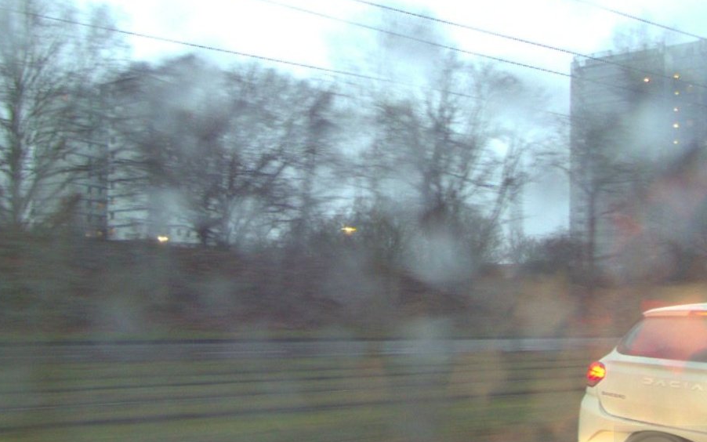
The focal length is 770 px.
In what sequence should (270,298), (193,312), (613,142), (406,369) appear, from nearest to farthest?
(406,369) → (613,142) → (193,312) → (270,298)

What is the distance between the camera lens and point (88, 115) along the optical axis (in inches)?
204

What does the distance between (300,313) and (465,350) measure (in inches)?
425

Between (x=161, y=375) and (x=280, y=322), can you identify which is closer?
(x=161, y=375)

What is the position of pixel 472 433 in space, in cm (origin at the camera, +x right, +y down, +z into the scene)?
(111, 193, 731)

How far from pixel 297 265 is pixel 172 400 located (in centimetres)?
2382

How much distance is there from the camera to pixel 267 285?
29979 mm

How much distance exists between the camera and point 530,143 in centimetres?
3968

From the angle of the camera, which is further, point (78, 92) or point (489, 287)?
point (489, 287)

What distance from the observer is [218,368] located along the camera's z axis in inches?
519

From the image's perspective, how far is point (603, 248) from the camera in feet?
132

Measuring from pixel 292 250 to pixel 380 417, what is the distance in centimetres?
2639

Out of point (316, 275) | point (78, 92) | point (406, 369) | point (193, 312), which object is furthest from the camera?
point (316, 275)

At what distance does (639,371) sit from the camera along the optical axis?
4557 mm

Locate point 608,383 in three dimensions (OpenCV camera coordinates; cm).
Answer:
(149, 93, 466)

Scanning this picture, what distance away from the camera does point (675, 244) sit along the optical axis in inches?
2222

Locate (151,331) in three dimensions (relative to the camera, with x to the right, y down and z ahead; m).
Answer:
(-6.28, 3.31, 23.35)

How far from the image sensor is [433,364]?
48.5ft

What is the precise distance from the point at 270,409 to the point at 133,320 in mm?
17602

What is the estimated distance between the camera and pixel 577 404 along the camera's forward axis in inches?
189

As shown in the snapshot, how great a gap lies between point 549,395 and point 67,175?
3.55 metres

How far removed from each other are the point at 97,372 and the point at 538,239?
119 ft

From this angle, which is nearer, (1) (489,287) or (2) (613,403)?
(2) (613,403)
